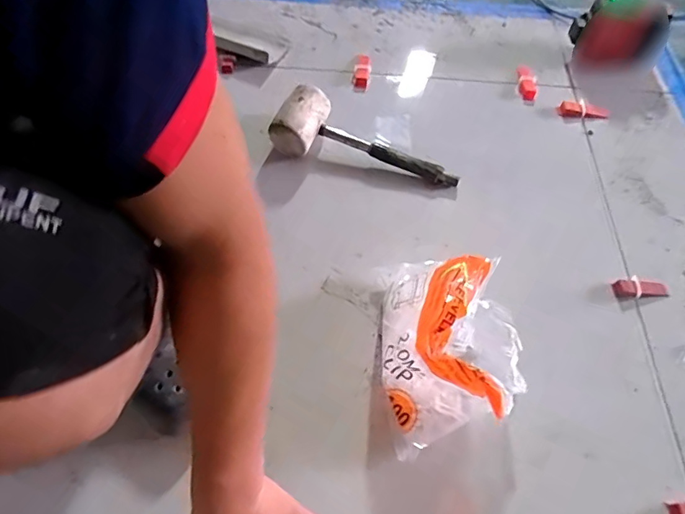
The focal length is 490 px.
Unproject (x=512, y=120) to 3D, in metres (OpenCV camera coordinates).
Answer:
(0.288, -0.232, 0.839)

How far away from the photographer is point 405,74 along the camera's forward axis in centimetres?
88.5

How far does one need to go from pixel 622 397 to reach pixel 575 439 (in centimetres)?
8.9

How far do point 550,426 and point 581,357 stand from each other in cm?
10.5

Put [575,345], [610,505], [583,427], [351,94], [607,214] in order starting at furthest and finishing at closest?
[351,94] > [607,214] > [575,345] > [583,427] > [610,505]

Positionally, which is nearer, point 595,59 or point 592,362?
point 592,362

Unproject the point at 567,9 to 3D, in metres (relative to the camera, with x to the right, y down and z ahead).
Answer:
(0.440, -0.485, 0.965)

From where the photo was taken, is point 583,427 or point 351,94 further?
point 351,94

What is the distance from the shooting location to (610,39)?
869 mm

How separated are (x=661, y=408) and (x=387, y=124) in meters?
0.556

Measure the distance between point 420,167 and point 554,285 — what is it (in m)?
0.253

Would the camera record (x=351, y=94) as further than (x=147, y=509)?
Yes

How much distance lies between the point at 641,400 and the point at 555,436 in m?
0.124

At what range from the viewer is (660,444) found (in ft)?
1.806

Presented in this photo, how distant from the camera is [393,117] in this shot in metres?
0.837

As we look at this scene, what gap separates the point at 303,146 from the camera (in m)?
0.728

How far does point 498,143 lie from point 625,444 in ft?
1.560

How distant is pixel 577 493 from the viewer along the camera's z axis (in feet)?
1.677

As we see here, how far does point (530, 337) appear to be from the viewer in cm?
62.4

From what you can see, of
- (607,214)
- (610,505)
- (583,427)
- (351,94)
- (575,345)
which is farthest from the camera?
(351,94)

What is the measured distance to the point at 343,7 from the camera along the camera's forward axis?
96.1 centimetres

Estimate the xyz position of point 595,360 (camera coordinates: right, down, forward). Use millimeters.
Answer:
(311, 128, 607)

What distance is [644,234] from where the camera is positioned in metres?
0.715
